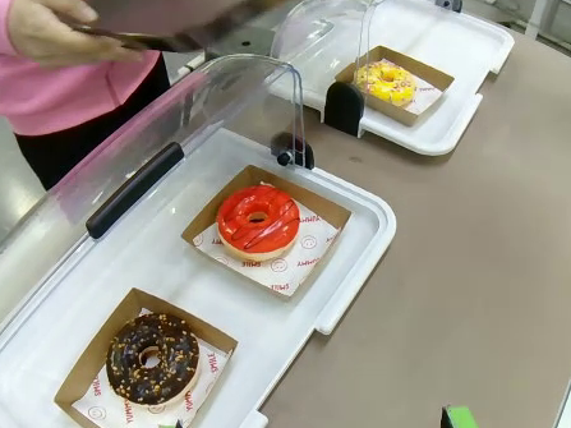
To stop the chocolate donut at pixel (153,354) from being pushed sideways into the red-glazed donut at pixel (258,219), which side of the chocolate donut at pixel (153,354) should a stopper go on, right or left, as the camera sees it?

right

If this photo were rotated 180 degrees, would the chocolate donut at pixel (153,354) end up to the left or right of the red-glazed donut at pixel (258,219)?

right

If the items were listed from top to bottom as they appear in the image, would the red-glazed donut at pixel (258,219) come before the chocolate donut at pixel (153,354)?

yes

